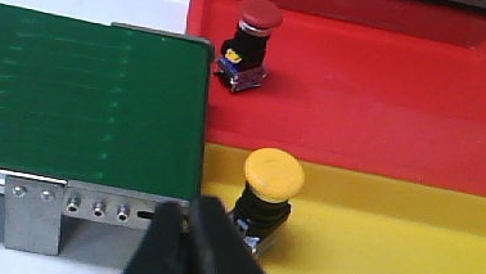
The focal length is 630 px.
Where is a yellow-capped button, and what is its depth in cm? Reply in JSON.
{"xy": [274, 174], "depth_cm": 38.1}
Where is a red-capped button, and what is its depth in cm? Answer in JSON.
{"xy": [260, 13], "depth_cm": 50.3}
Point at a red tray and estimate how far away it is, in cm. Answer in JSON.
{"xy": [400, 88], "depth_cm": 58.8}
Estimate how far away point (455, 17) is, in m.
0.634
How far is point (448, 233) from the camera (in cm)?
46.5
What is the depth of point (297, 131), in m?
0.518
